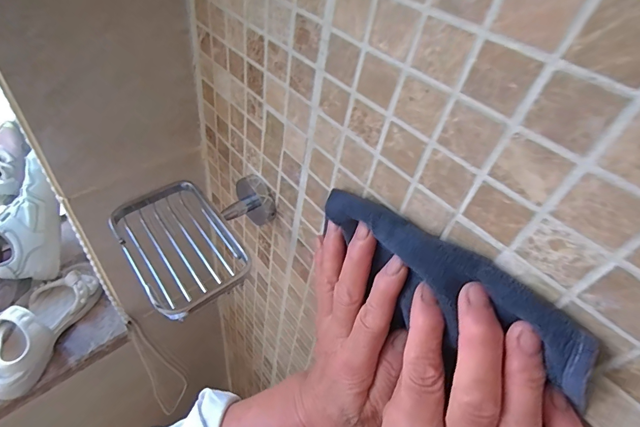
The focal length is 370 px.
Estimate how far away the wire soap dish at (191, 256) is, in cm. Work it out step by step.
Endpoints: (133, 272), (273, 196)
Real size ≈ 15.3 cm
Apparent size = √((273 - 133)² + (272 - 196)²) = 159 px
Distance = focal length × real size / apparent size = 370 × 15.3 / 159 = 35.6 cm
